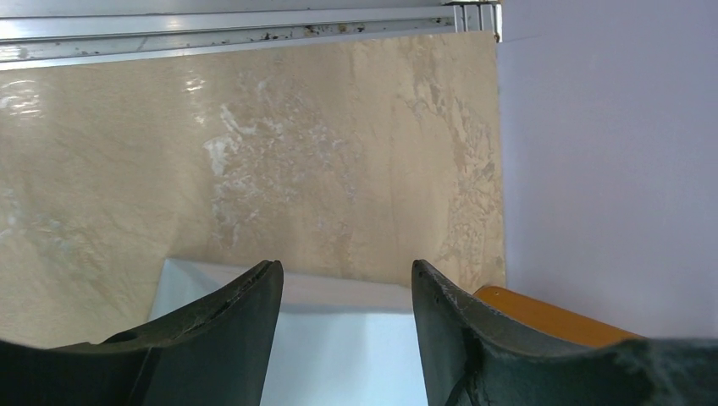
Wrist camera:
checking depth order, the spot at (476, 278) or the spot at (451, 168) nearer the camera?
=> the spot at (451, 168)
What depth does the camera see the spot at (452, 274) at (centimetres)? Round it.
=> approx. 41 cm
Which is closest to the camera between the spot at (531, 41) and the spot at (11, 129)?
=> the spot at (11, 129)
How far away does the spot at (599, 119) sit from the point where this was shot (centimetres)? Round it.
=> approx. 36 cm
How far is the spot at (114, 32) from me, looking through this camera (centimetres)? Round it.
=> approx. 20 cm
